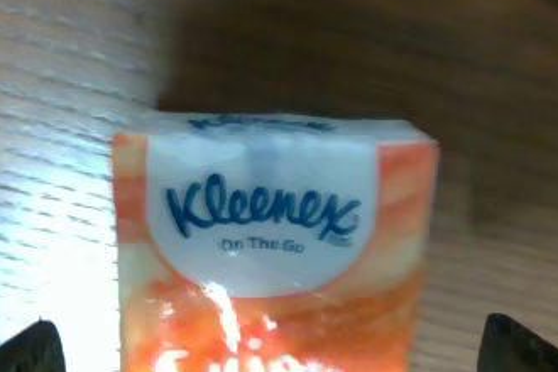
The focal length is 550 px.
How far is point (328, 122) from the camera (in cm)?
10.5
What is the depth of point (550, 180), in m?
0.113
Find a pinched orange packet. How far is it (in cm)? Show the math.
Location: (273, 203)
Opposite edges: (120, 294), (416, 294)
Span in pixels = 416 - 120 = 296 px
Actual span ≈ 4.8 cm
Depth = focal length * actual span / span in pixels = 550 * 4.8 / 296 = 8.9 cm
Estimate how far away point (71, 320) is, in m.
0.121
